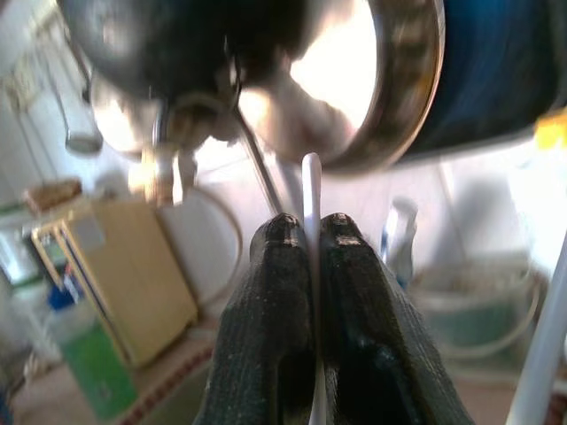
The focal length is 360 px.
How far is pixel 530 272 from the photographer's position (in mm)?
330

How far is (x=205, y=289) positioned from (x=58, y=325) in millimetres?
271

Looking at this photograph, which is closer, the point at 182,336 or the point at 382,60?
the point at 382,60

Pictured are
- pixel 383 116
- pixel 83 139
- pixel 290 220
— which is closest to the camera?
pixel 290 220

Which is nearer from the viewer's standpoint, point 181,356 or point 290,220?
point 290,220

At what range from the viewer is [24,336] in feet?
2.695

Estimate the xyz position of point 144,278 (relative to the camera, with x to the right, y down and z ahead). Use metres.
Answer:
(-0.242, 0.123, 0.622)

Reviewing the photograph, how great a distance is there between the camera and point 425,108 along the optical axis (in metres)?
0.322

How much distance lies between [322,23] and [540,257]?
286mm

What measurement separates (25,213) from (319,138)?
630 millimetres

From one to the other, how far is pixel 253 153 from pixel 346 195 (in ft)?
0.454

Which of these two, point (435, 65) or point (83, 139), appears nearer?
point (435, 65)

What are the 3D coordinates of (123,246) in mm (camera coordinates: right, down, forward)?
(-270, 65, 602)

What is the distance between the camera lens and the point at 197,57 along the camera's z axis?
0.340m

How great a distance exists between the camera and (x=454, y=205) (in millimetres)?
405

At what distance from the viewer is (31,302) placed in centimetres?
75.3

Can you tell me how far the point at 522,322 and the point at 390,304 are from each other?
33.1cm

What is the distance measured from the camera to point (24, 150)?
89.9cm

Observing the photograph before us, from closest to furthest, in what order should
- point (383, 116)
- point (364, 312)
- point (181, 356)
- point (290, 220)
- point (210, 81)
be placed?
point (364, 312) < point (290, 220) < point (383, 116) < point (210, 81) < point (181, 356)

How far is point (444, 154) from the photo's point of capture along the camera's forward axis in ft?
1.248

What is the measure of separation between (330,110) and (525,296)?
246mm

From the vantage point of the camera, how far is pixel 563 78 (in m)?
0.289

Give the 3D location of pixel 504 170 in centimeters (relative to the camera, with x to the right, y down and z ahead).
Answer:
(23.0, -3.9, 36.7)
